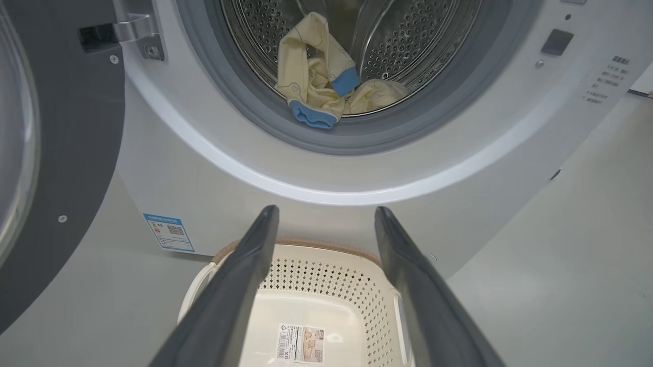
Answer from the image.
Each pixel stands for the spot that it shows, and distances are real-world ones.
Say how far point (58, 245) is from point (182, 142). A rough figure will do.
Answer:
approx. 154mm
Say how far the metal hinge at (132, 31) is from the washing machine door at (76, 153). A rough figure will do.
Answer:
approx. 121mm
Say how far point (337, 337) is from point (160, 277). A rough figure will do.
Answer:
approx. 346mm
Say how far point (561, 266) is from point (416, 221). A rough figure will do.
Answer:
approx. 564mm
